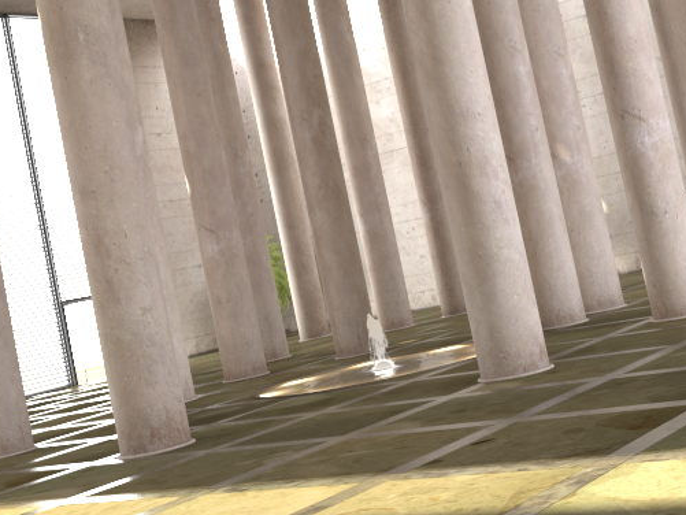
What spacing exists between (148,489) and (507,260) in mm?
4854

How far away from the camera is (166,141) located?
123 feet

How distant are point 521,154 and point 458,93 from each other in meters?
5.76

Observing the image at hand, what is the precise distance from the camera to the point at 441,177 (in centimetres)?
1385

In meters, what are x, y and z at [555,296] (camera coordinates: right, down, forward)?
(3.34, 0.61, 19.08)

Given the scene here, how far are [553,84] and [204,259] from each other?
710 cm

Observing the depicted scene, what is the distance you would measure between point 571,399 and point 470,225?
320 cm

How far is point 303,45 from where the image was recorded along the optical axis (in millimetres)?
22288

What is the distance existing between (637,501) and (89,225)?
8520 millimetres

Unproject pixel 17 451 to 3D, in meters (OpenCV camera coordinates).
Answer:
(-4.45, 2.64, 17.01)

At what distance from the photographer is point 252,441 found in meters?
12.8

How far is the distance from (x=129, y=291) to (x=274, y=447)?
2.77 metres

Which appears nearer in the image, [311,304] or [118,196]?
[118,196]

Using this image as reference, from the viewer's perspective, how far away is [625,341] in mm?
14874

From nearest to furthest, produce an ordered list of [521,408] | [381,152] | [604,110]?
[521,408]
[604,110]
[381,152]

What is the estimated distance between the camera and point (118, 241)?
13608mm

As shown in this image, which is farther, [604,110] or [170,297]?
[604,110]

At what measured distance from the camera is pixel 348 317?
874 inches

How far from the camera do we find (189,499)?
991 cm

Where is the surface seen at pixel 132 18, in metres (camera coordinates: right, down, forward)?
(-6.50, -7.37, 37.26)

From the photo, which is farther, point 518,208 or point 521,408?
point 518,208

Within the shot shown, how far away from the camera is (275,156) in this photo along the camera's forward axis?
105 ft

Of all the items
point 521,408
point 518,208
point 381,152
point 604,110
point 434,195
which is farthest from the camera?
point 381,152
